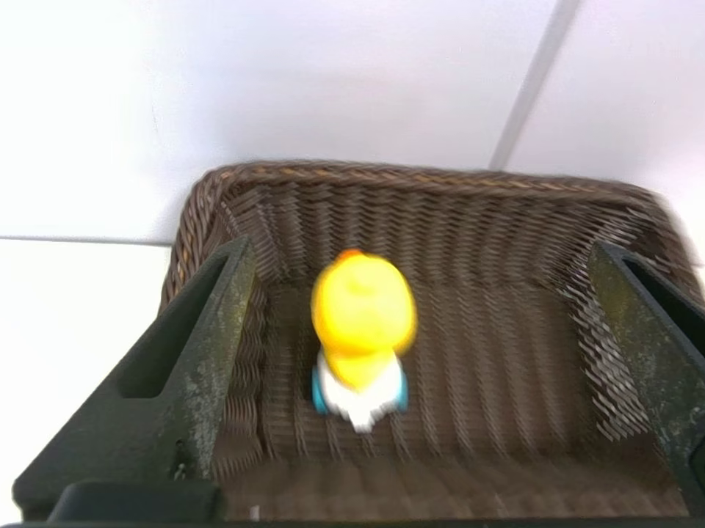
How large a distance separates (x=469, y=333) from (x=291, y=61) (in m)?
0.217

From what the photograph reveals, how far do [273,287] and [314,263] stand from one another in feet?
0.116

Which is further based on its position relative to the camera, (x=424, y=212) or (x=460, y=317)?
(x=460, y=317)

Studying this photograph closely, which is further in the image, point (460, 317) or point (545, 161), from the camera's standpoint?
point (460, 317)

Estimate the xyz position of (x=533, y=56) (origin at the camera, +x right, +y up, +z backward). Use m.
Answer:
(0.092, 0.105, -0.233)

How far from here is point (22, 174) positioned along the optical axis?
340 millimetres

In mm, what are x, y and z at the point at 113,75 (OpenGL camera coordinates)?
(-128, 101, -263)

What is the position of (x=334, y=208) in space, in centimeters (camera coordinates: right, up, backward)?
(-1.1, 3.7, -31.8)

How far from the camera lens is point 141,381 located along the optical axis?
0.275ft

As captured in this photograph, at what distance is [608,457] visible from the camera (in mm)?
283

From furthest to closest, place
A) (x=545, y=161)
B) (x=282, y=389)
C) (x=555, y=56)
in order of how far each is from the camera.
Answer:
(x=282, y=389) > (x=545, y=161) > (x=555, y=56)

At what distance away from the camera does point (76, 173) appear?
0.336 meters

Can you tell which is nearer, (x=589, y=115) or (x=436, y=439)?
(x=589, y=115)

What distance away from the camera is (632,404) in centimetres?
28.5

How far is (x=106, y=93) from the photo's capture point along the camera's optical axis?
0.275 m

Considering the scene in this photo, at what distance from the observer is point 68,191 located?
35.1 centimetres

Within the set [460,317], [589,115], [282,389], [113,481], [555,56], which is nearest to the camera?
[113,481]

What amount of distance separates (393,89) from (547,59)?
0.263ft

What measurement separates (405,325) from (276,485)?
0.342 feet

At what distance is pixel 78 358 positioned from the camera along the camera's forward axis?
0.344 m

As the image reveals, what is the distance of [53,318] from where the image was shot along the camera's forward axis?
14.14 inches

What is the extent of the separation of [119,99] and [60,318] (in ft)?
0.578
